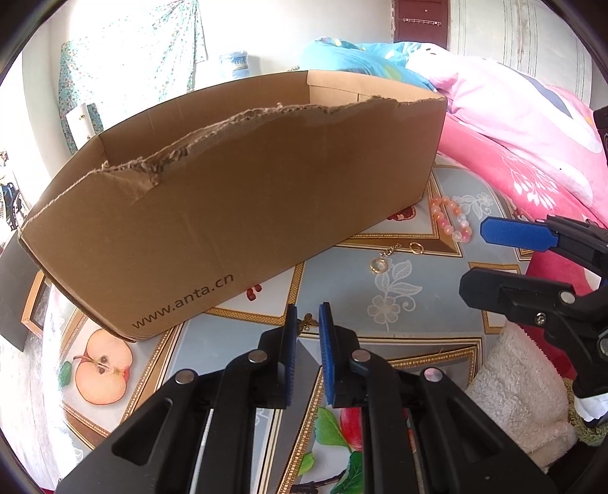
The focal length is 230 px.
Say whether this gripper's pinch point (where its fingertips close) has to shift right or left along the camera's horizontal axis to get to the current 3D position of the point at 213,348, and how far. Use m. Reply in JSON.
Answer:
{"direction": "left", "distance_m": 0.056}

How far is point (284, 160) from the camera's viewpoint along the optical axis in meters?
0.104

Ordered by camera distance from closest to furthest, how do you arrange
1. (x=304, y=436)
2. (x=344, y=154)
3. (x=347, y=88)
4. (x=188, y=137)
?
(x=188, y=137) < (x=304, y=436) < (x=344, y=154) < (x=347, y=88)

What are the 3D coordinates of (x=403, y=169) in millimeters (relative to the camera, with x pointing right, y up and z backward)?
(79, 69, -164)

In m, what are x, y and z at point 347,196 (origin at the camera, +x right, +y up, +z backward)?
(0.029, 0.040, -0.149)

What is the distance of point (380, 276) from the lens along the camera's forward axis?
0.161m

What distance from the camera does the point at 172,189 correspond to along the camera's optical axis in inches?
3.21

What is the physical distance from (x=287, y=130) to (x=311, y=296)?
0.334ft

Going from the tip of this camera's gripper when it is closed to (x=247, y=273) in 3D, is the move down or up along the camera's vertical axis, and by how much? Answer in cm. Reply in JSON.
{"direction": "up", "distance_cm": 2.4}

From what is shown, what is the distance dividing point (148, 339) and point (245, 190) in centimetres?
12.4

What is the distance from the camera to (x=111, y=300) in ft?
0.305

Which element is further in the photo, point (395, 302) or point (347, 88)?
point (347, 88)

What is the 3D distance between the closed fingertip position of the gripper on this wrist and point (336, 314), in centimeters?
2.4

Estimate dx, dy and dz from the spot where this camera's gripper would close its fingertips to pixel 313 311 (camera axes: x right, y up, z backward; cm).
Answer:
(0.6, 0.0, -1.4)

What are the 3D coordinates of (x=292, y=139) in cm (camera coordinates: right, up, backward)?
(-0.6, 5.3, -9.8)

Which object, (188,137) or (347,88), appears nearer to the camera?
(188,137)

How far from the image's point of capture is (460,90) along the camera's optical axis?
335mm

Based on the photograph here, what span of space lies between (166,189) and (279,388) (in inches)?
3.39

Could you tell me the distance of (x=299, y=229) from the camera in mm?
145

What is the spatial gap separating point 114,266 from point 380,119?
6.44 inches

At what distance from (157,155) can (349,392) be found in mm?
107

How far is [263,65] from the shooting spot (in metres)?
1.582

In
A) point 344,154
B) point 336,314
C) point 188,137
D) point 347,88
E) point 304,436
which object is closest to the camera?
point 188,137

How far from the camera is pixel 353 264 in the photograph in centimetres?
16.8

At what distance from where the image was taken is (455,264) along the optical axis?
0.163 meters

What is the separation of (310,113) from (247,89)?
223 mm
